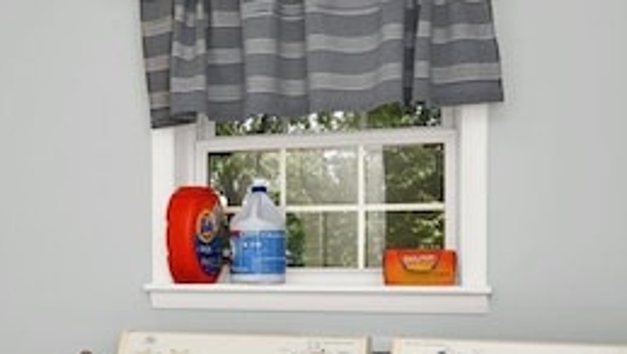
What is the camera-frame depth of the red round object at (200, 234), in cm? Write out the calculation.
Edges: (196, 184), (196, 284)
Real size parallel to the image plane ≈ 28.8 cm
Size in pixels = 284 - 184 = 100 px
Focal length ≈ 860 px
Depth = focal length × real size / size in pixels = 860 × 28.8 / 100 = 247.7 cm
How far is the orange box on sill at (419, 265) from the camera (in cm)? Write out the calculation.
Edges: (382, 268), (458, 268)
Real size parallel to the image plane ≈ 20.7 cm
Size in pixels = 458 - 382 = 76 px
Depth = focal length × real size / size in pixels = 860 × 20.7 / 76 = 234.2 cm
